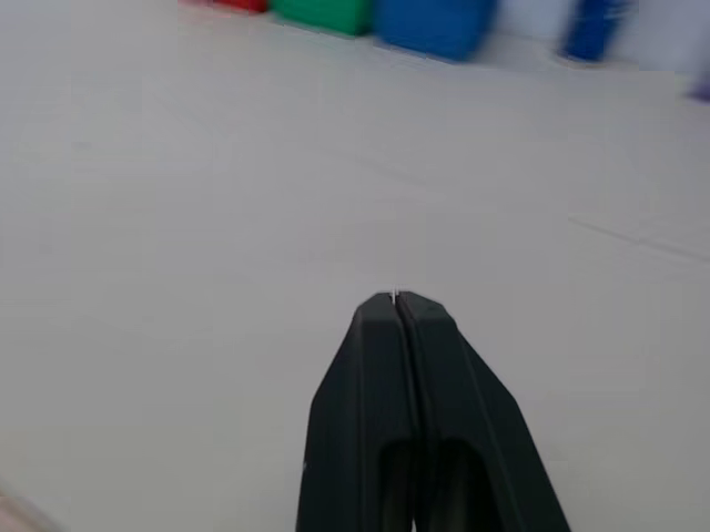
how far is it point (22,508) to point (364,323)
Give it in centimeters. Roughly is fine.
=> 12
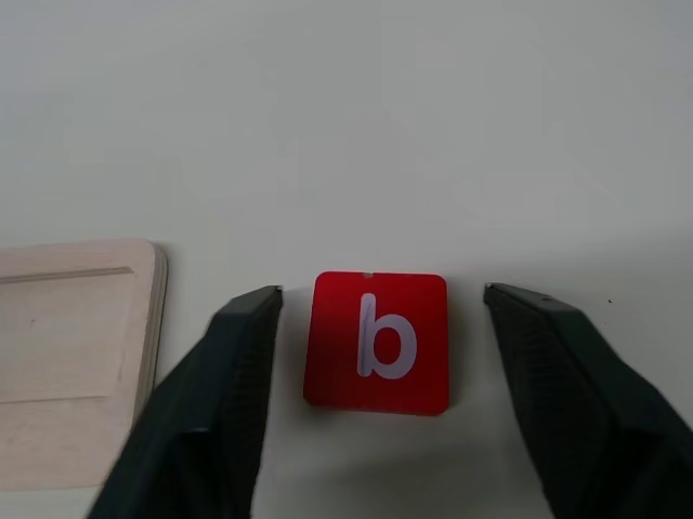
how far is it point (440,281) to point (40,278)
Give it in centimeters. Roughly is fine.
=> 11
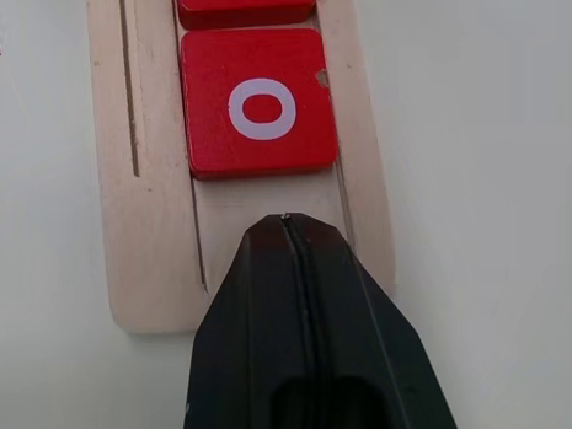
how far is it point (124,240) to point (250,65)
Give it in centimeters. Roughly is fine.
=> 4
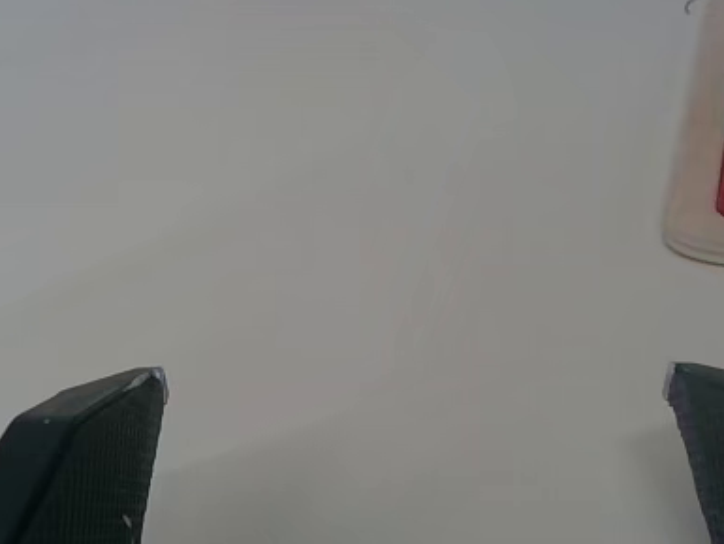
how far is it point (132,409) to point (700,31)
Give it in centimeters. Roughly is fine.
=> 23
